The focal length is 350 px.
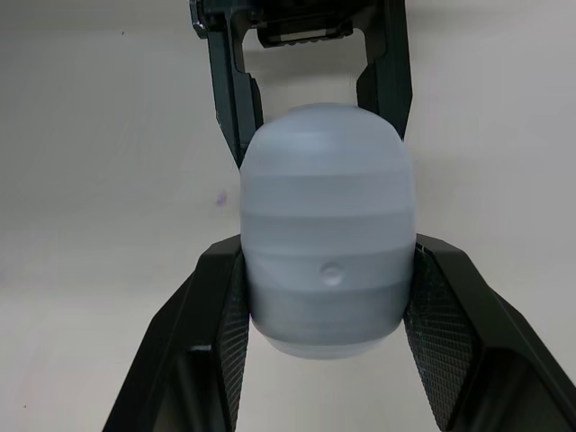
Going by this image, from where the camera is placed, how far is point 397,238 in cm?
7.8

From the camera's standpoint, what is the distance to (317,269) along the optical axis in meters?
0.074

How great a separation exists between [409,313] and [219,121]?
0.312ft

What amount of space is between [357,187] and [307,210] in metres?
0.012

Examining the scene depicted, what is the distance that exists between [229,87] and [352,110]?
0.066 meters

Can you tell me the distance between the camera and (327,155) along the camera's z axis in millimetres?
74

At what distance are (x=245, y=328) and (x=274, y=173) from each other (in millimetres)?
36

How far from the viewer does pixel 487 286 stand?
66 mm

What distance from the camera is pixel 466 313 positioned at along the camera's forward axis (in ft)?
0.201

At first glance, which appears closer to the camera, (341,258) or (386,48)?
(341,258)

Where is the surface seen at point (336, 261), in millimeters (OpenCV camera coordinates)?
(10, 9, 74)

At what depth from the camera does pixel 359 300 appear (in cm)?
7.6

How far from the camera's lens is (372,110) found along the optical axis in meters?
0.139

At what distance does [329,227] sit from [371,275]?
0.047 ft

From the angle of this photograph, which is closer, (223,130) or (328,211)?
(328,211)

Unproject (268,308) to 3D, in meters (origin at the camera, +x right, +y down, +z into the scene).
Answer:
(-0.005, 0.021, 0.080)

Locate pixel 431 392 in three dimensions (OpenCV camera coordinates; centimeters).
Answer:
(3.0, 3.8, 7.5)

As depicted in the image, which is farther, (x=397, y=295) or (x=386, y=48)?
(x=386, y=48)

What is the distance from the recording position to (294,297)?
7.6 cm

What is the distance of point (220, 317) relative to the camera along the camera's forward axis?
63 mm
